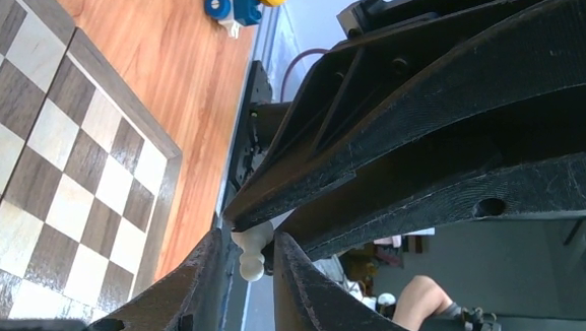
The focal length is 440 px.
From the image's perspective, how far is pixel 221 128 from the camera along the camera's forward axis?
0.513 m

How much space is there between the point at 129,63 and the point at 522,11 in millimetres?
299

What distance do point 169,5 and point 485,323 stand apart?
3.302 feet

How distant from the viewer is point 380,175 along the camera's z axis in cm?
15.7

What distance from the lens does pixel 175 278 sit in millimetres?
95

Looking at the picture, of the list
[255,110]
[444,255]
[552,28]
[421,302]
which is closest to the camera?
[552,28]

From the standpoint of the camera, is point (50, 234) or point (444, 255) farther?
point (444, 255)

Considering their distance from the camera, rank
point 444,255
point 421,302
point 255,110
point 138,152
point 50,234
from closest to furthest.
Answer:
point 50,234 < point 138,152 < point 255,110 < point 421,302 < point 444,255

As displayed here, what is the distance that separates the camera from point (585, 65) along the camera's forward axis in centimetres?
10.9

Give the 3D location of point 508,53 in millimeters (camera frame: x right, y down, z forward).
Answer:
(53, -27, 114)

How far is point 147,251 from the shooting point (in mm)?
311

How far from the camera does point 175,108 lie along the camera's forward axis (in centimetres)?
40.9

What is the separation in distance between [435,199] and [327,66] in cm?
6.8

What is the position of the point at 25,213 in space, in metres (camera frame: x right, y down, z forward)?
(-0.135, 0.024, 0.208)

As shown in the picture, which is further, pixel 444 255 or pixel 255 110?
pixel 444 255

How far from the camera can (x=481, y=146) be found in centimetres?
14.3

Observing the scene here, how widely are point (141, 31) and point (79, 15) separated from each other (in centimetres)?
7.5

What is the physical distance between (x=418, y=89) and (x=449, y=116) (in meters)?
0.012

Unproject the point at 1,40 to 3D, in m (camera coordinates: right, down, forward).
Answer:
(-0.141, -0.061, 0.202)

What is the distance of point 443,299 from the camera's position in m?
1.150

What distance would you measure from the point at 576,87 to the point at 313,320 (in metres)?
0.102

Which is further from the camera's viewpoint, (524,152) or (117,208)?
(117,208)

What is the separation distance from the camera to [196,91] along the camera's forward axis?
1.493 ft
